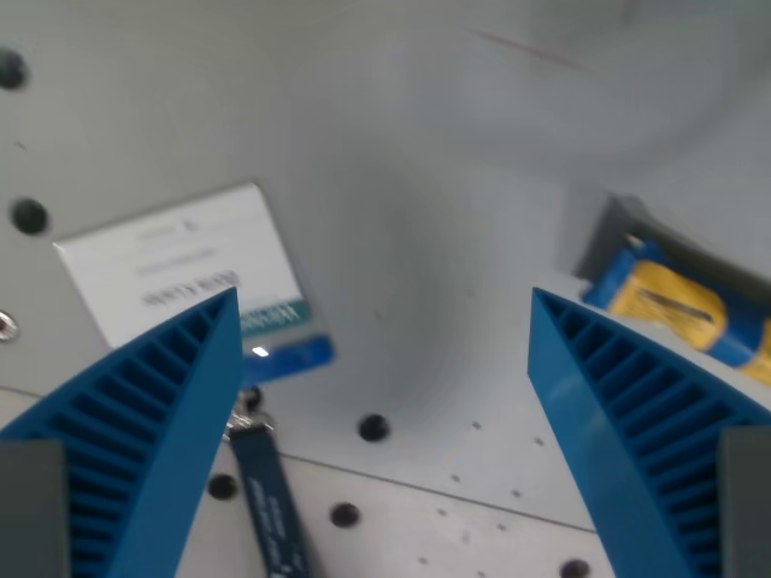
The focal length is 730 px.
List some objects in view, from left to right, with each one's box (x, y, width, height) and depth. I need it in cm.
- white name badge: [55, 184, 255, 163]; 35.8 cm
- dark blue lanyard strap: [230, 427, 81, 151]; 40.8 cm
- blue and yellow battery: [583, 240, 188, 145]; 32.9 cm

